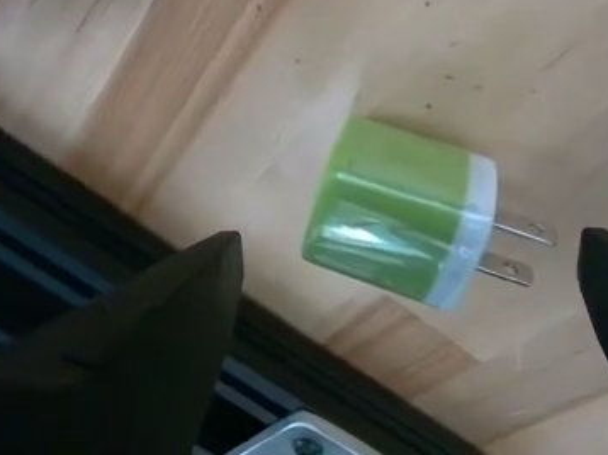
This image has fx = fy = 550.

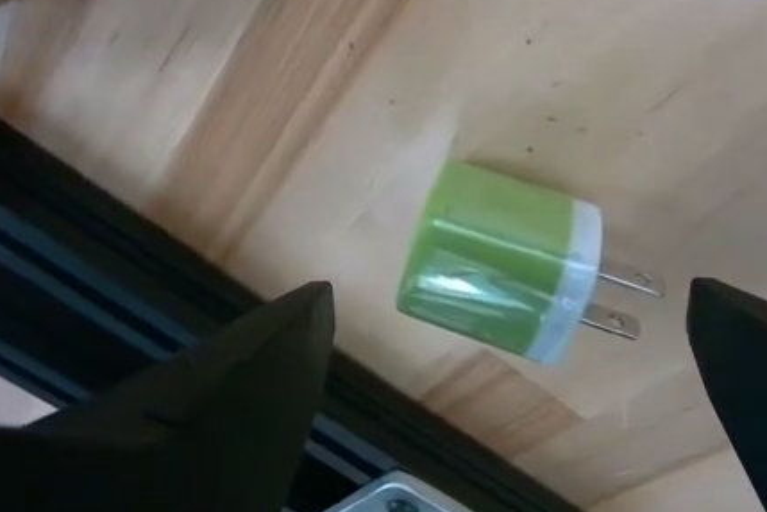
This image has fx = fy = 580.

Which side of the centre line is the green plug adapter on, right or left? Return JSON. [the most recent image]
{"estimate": "right"}
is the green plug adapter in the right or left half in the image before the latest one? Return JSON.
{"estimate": "right"}
